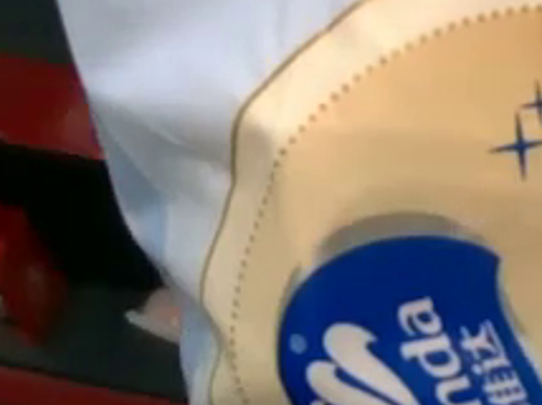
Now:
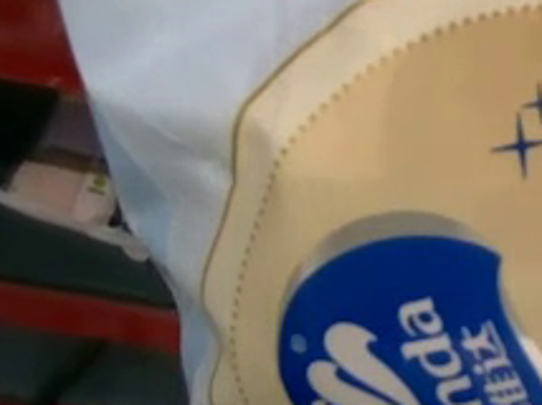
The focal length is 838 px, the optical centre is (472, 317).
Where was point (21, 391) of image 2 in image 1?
out of view
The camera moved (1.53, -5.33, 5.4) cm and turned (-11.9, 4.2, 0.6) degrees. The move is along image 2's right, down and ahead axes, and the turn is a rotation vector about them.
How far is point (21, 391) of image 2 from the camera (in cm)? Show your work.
In image 1: out of view, so can't triangulate
Depth by eye ≈ 101.0 cm
